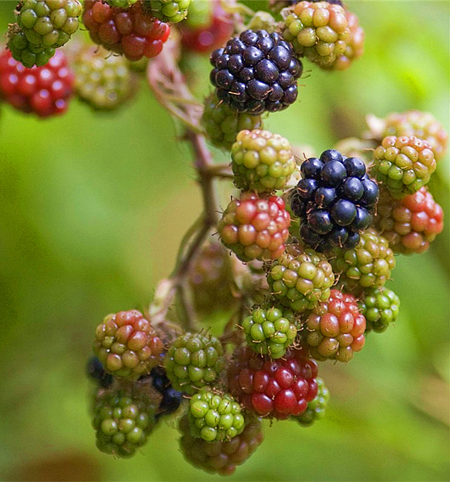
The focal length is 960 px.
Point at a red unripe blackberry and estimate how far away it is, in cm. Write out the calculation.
Location: (273, 382)
Edge pixels: (228, 377), (316, 386)
Size in pixels = √((316 − 228)² + (386 − 377)²) = 88 px
Physical size ≈ 1.6 cm
Distance = focal length × physical size / size in pixels = 960 × 1.6 / 88 = 17.5 cm
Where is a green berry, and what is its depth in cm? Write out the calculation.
Location: (122, 421)
Edge pixels: (111, 454), (134, 390)
Size in pixels = √((134 − 111)² + (454 − 390)²) = 68 px
Physical size ≈ 1.3 cm
Distance = focal length × physical size / size in pixels = 960 × 1.3 / 68 = 18.4 cm
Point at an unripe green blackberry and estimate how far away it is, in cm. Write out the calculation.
Location: (220, 449)
Edge pixels: (182, 452), (260, 444)
Size in pixels = √((260 − 182)² + (452 − 444)²) = 78 px
Physical size ≈ 1.5 cm
Distance = focal length × physical size / size in pixels = 960 × 1.5 / 78 = 18.5 cm
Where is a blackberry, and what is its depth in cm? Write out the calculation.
Location: (334, 201)
Edge pixels: (327, 250), (339, 153)
Size in pixels = √((339 − 327)² + (250 − 153)²) = 98 px
Physical size ≈ 1.7 cm
Distance = focal length × physical size / size in pixels = 960 × 1.7 / 98 = 16.7 cm
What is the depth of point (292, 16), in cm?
17.8
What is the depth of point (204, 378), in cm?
17.6
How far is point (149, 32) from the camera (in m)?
0.173
